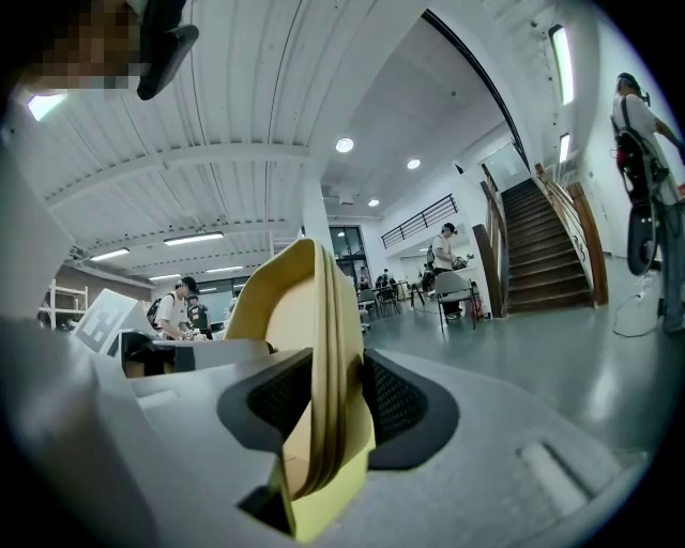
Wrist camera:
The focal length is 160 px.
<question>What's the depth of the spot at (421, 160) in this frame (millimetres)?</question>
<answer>~5288 millimetres</answer>
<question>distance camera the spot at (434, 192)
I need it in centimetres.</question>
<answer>~572.3 centimetres</answer>
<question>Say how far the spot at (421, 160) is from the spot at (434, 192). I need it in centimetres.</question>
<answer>~139.4 centimetres</answer>
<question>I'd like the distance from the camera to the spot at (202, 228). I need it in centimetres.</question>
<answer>~237.8 centimetres</answer>
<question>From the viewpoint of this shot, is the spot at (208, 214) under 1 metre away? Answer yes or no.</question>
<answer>no</answer>
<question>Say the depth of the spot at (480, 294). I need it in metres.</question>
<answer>~1.898 metres</answer>
